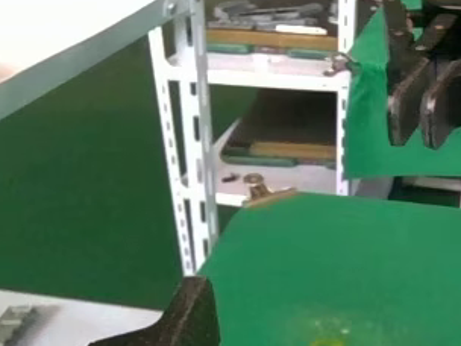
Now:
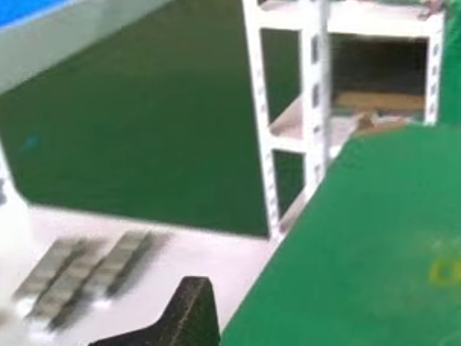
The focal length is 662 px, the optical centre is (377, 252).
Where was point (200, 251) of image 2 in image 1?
[90, 325]
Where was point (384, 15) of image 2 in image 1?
[292, 70]
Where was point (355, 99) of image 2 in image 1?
[270, 147]
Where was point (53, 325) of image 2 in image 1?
out of view
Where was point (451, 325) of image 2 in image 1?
out of view
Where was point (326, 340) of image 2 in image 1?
out of view
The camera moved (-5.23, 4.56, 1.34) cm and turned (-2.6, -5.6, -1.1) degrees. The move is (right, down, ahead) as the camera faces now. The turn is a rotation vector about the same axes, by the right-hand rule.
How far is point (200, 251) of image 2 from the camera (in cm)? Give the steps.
In image 1: (90, 325)
Lens distortion: small
Corrected for the turn = (90, 325) rotated by (2.6, 5.6, 1.1) degrees = (164, 288)
Parallax in y = 288 − 251 = 37 px
Pixels from centre = 288 − 252 = 36 px
Depth = (focal length × move down − pixels from centre × move ahead) ÷ parallax = (662 × 4.56 − 36 × 1.34) ÷ 37 = (3018.72 − 48.24) ÷ 37 = 2970.48 ÷ 37 = 80.3 cm
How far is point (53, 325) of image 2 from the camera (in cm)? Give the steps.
In image 1: out of view, so can't triangulate
Depth by eye ≈ 65.6 cm
